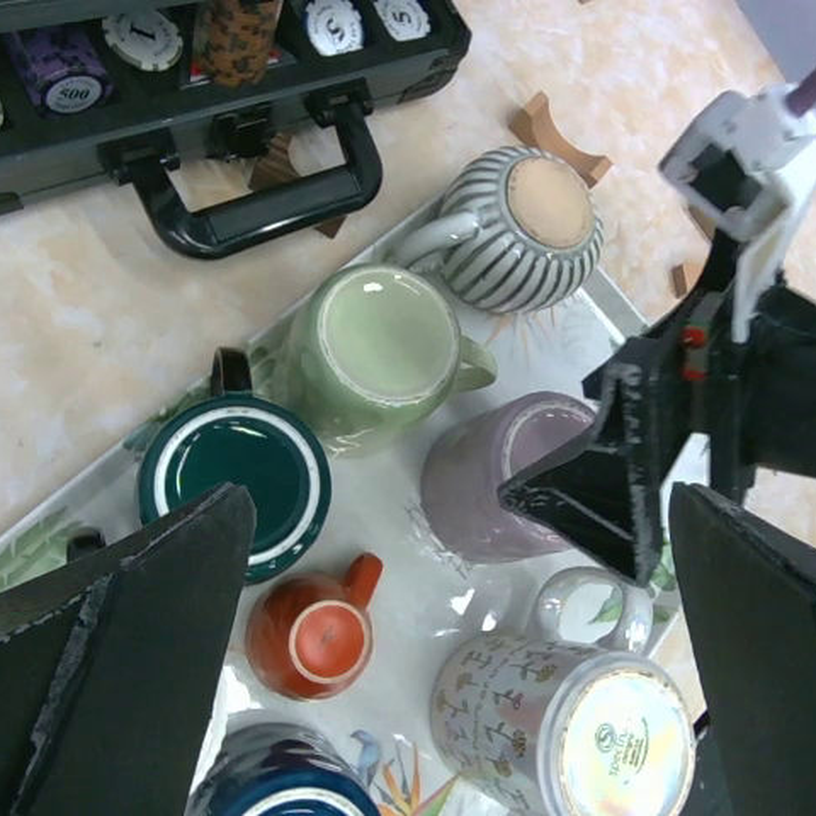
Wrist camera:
> Is it false that the dark green mug located at (237, 441) sits left of the photo's centre?
A: yes
B: no
B
> If the image were flipped left-to-right, on which side of the purple mug located at (497, 442) would the dark green mug located at (237, 441) be, left or right?
A: left
B: right
B
> Would rotating the camera to the left push the blue mug located at (277, 774) further from the centre of view?
A: no
B: yes
A
> If the arm adds an item to the right end of the row formed by the blue mug located at (277, 774) and the purple mug located at (497, 442), which one does it go next to, the purple mug located at (497, 442) or the blue mug located at (277, 774)?
A: the blue mug
B: the purple mug
B
